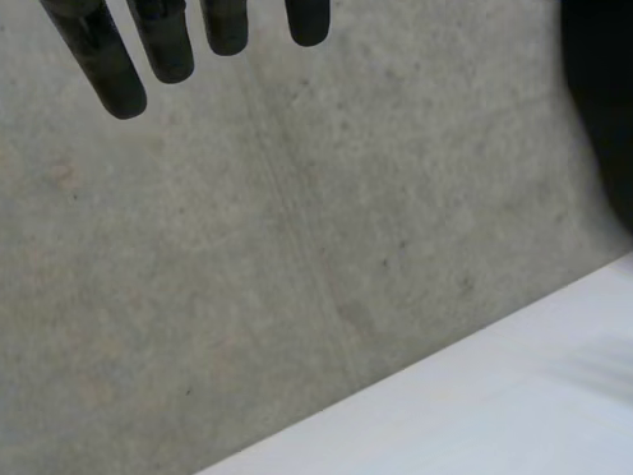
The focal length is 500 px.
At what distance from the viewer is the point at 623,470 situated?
38.1 cm

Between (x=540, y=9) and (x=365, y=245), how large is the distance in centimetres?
48.3

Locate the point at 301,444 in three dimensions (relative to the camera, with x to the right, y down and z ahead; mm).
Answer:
(-18, 252, 609)

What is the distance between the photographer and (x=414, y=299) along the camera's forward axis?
28.62 inches

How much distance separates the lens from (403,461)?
49.7cm

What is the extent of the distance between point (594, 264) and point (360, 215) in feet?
1.391

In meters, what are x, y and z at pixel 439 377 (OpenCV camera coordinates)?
(0.160, 0.181, 0.648)

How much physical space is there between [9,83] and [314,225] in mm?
401

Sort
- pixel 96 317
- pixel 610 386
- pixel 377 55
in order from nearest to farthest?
pixel 610 386
pixel 96 317
pixel 377 55

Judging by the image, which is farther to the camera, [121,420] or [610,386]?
[121,420]

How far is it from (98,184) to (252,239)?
0.648 ft

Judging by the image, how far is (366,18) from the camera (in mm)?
704

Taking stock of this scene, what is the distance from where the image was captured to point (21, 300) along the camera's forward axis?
1.910ft

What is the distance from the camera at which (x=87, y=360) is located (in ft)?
1.980

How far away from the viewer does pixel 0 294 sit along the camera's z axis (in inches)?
22.69

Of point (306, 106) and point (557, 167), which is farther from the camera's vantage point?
point (557, 167)

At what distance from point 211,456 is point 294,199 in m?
0.349

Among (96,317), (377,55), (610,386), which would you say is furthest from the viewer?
(377,55)

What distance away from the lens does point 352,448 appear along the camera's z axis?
0.558 metres

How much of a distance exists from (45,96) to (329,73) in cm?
35.7

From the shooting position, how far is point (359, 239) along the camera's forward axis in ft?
2.304

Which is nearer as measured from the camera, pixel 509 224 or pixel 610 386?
pixel 610 386

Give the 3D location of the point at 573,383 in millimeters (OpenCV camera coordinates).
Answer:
(270, 153, 520)
